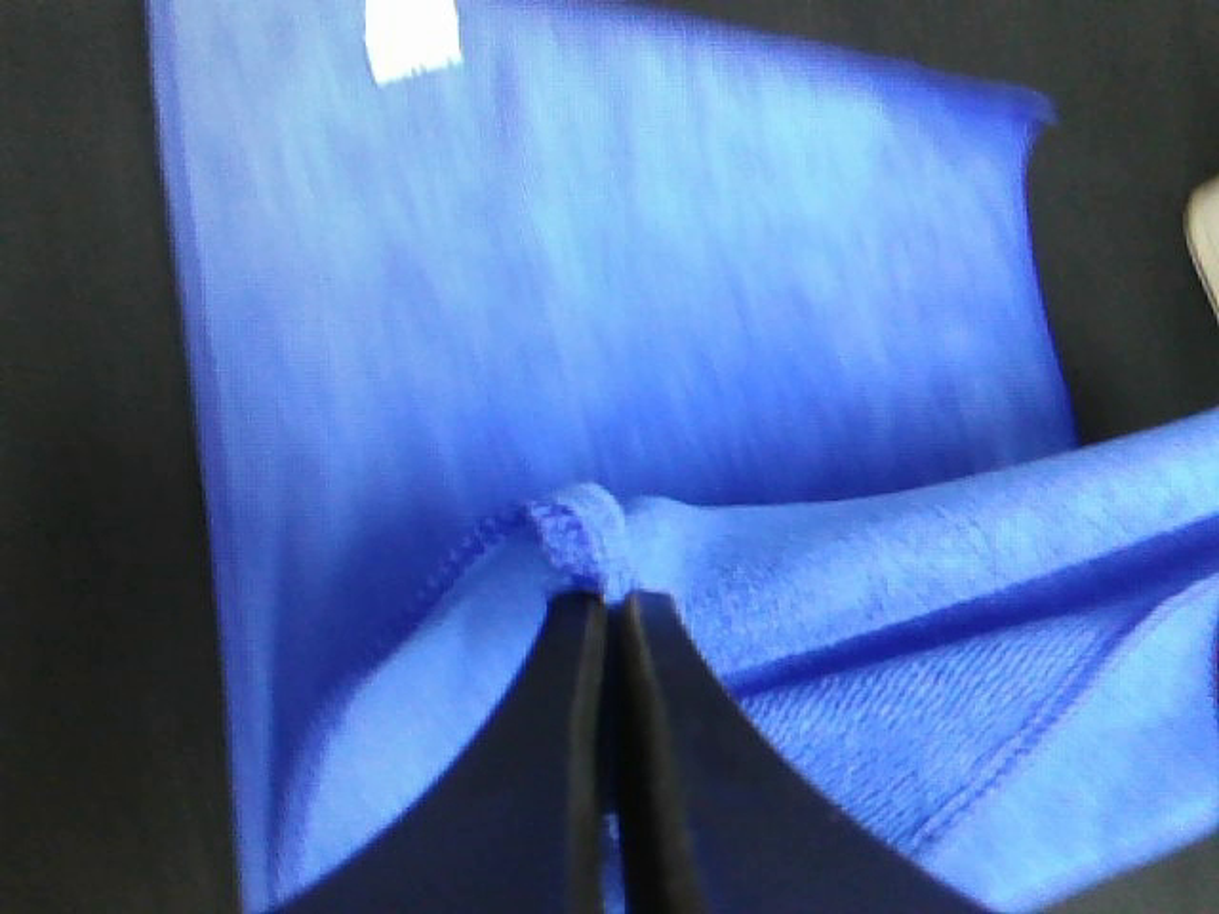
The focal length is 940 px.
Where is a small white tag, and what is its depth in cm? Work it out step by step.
Position in the image: (412, 33)
Edges: (366, 42), (459, 42)
Span in the image = 459 - 366 = 93 px
Actual span ≈ 2.8 cm
Distance from the camera = focal length × actual span / span in the image = 940 × 2.8 / 93 = 28.3 cm
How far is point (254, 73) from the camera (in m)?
0.242
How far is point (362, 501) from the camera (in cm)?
23.3
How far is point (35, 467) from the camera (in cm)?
19.8
